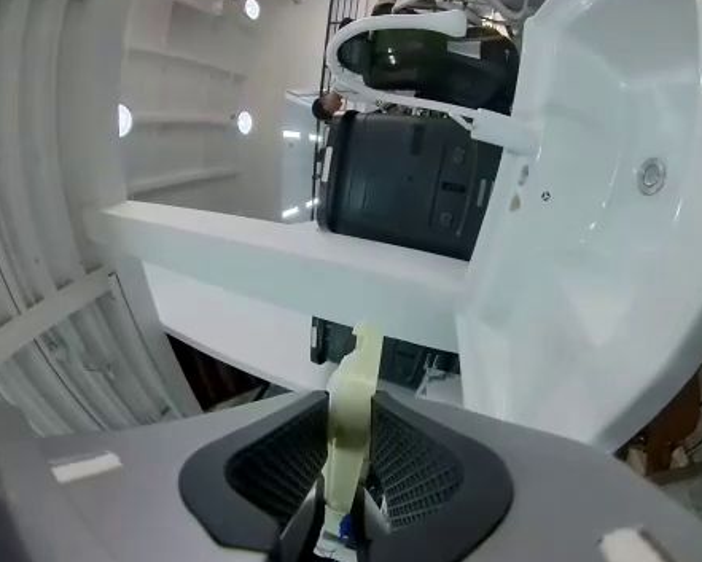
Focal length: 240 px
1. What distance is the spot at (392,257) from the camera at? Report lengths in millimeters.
739 mm
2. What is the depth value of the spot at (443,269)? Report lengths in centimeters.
70.1 cm
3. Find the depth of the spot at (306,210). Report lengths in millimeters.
5754 mm
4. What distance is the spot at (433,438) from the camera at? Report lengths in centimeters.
6.6 cm
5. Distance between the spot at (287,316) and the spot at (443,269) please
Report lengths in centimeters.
145.7 cm
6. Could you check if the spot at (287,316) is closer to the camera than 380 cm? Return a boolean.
True
